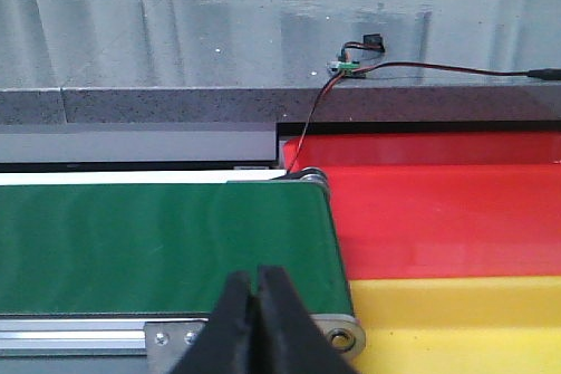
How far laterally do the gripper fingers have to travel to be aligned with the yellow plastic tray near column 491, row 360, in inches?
About 5.7 inches to the right.
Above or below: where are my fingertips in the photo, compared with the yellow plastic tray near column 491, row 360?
The fingertips appear above the yellow plastic tray near column 491, row 360 in the photo.
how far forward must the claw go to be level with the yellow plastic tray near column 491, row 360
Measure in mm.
182 millimeters from the fingertips.
